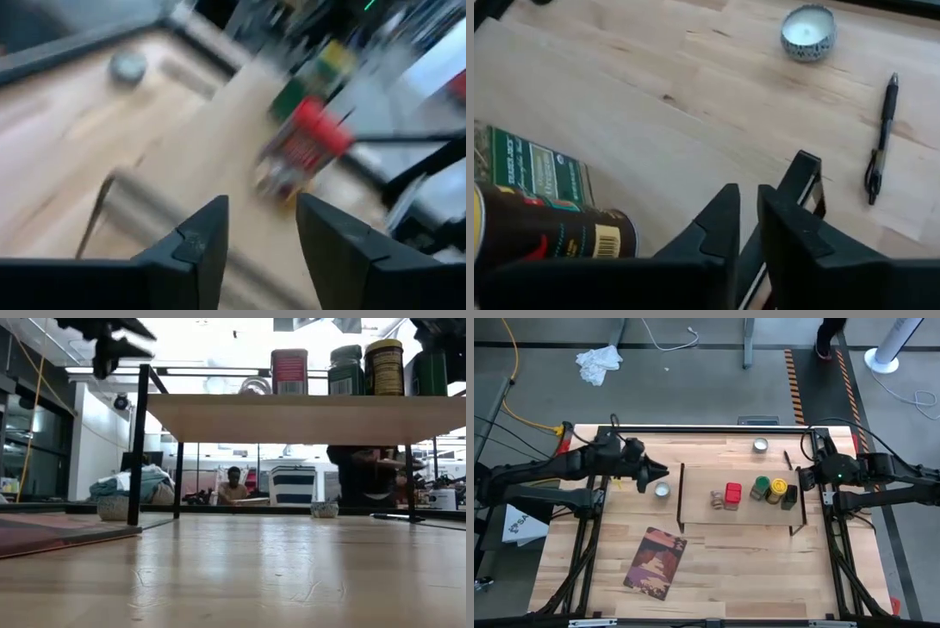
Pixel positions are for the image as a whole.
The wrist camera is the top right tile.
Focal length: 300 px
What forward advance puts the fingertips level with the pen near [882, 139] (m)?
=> 0.188 m
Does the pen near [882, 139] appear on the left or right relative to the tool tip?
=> right
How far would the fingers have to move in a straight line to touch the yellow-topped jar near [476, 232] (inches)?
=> 3.7 in
